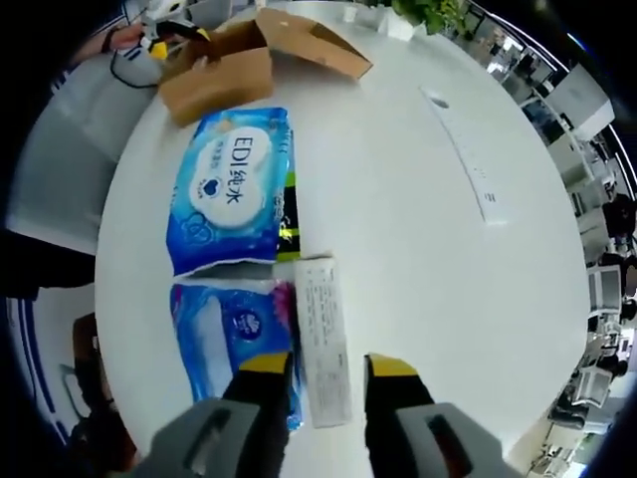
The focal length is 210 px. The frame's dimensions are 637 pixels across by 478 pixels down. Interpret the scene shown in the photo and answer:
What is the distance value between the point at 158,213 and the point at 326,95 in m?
0.28

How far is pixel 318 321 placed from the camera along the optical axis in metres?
0.12

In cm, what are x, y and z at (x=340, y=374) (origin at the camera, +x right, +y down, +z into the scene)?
(0.9, 7.6, 11.9)

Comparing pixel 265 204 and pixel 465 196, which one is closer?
pixel 265 204

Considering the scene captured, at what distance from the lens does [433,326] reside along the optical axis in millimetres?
190

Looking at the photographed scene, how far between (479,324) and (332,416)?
0.652 feet

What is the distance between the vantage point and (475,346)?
18.9 centimetres

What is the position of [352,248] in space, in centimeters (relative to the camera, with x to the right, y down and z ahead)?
(2.4, -0.7, 19.9)

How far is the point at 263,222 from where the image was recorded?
16.1 centimetres

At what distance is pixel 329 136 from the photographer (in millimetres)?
228

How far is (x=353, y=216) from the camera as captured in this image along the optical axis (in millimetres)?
207

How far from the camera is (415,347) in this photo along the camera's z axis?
18.3 cm

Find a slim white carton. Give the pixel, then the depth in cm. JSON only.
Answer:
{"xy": [323, 339], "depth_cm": 12.2}

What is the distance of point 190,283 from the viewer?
0.13 metres

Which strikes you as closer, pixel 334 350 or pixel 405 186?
pixel 334 350

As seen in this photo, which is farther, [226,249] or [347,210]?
[347,210]

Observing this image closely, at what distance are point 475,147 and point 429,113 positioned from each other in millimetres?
99

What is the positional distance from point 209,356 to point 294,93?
13.42 inches

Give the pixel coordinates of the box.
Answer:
[229,65]
